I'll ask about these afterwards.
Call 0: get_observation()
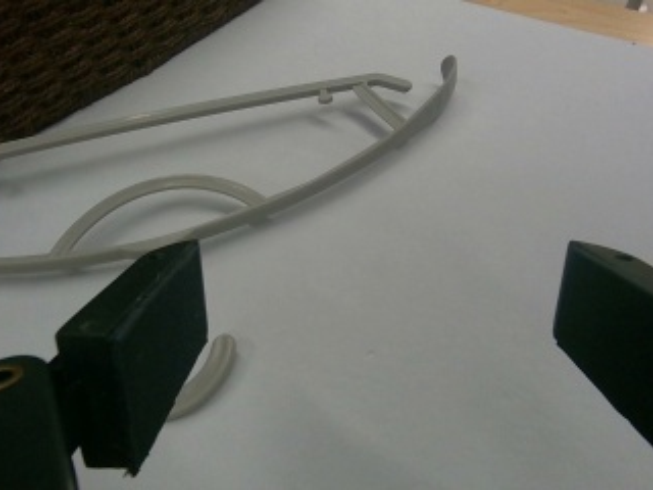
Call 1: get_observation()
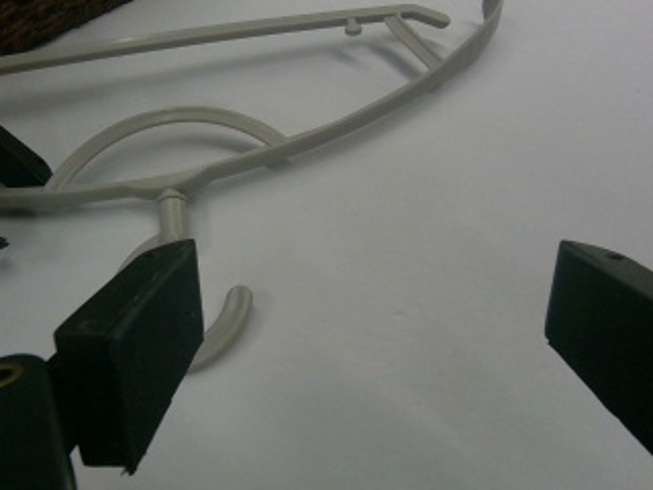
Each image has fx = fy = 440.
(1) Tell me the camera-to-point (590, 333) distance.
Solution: 86 mm
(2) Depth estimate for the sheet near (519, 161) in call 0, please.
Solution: 271 mm
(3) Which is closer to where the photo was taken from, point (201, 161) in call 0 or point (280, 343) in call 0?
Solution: point (280, 343) in call 0
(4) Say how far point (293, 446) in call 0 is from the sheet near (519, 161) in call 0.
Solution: 209 mm
